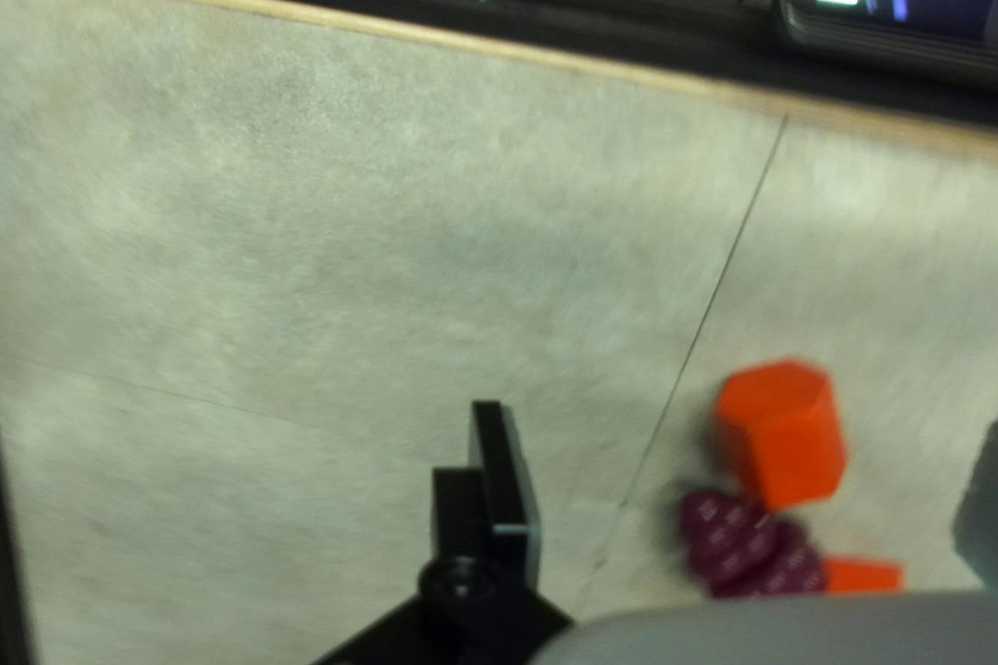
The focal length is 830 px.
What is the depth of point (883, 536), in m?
0.348
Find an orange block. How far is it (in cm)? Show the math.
Position in the image: (774, 404)
Edge pixels: (765, 365), (795, 504)
Apparent size = √((795 − 765)² + (504 − 365)²) = 142 px
Real size ≈ 5.2 cm
Distance = focal length × real size / apparent size = 830 × 5.2 / 142 = 30.4 cm
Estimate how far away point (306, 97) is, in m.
0.291
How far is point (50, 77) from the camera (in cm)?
30.4
